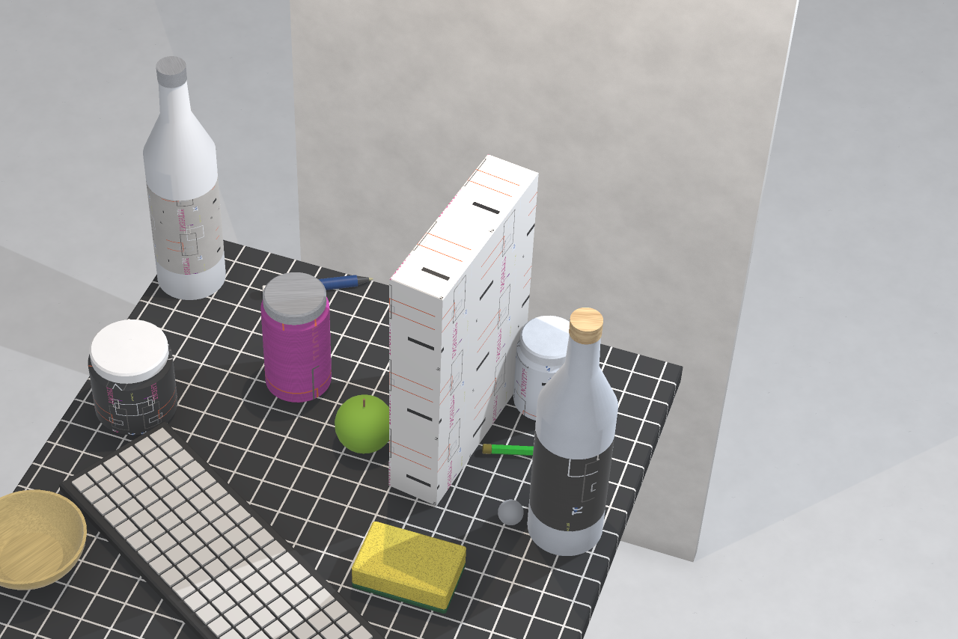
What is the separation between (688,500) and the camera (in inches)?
112.37

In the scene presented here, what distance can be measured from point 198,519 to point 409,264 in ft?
1.18

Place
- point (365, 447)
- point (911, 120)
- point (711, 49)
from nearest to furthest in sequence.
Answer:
1. point (365, 447)
2. point (711, 49)
3. point (911, 120)

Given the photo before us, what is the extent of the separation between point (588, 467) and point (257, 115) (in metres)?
1.85

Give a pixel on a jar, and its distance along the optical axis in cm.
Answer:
[132,376], 201.4 cm

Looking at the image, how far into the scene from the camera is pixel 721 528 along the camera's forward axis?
2993 mm

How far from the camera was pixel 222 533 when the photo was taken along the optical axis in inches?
77.80

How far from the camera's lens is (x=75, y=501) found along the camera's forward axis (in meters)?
2.00

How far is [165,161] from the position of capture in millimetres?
2078

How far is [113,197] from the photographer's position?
3444 mm

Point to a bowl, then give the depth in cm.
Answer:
(38, 538), 197.9 cm

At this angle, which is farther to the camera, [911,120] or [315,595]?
[911,120]

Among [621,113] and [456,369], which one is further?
[621,113]

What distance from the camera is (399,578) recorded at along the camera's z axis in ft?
6.32

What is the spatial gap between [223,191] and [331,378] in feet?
4.56

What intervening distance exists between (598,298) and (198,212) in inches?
26.97

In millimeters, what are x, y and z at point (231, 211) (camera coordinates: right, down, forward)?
(-423, -185, 3431)

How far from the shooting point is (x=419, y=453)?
1983 mm

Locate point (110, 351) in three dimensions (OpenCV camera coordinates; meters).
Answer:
(-0.374, 0.032, 2.032)
